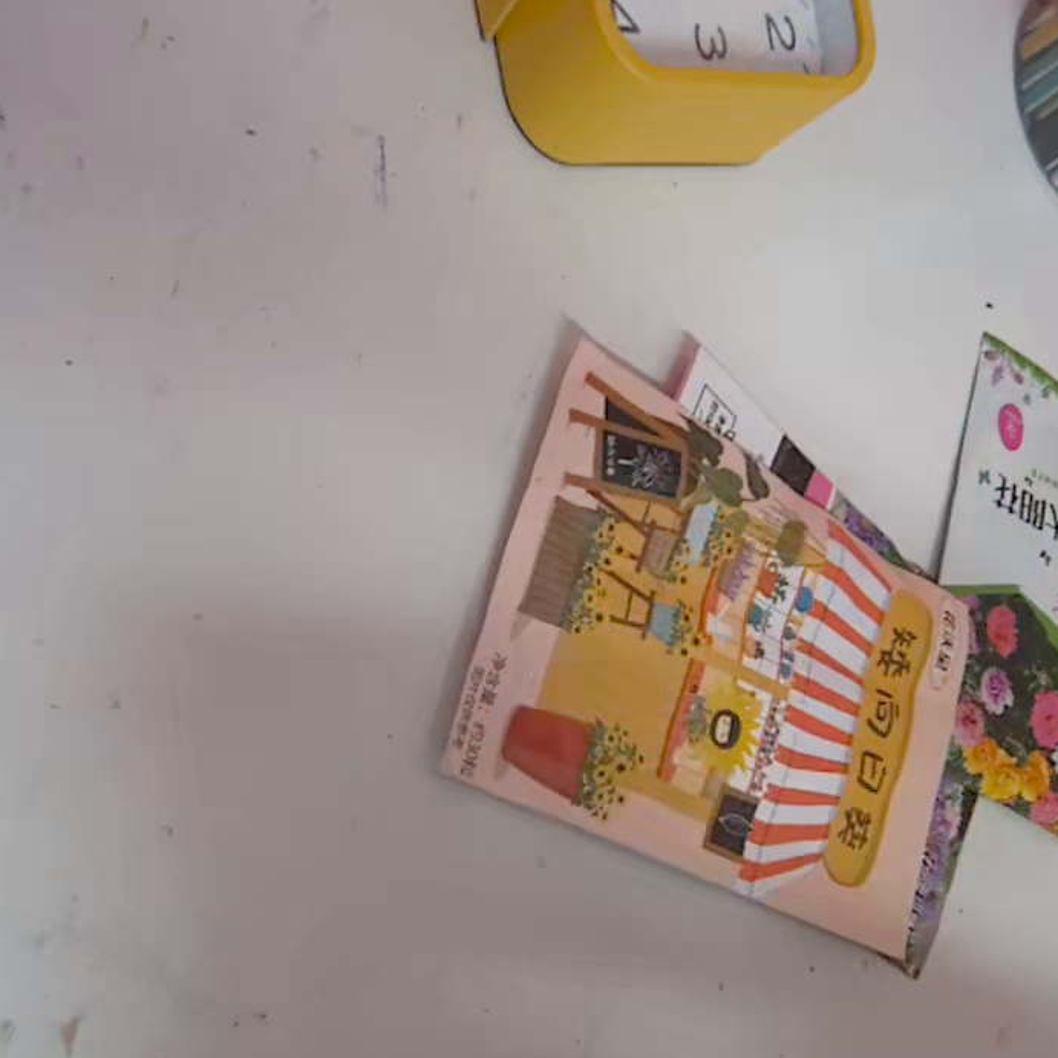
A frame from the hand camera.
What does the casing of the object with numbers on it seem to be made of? Plastic
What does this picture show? A white, slightly marked surface holds several illustrated and floral packets with Chinese writing, part of a yellow clock-like object at the top, and the edge of a round object at the right.
Measured side to side, is the shopfront packet at (705, 668) larger than 20 cm? Return a boolean. false
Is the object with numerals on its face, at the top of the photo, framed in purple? No, its frame is yellow.
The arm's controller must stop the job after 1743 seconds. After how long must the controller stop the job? 1743 seconds
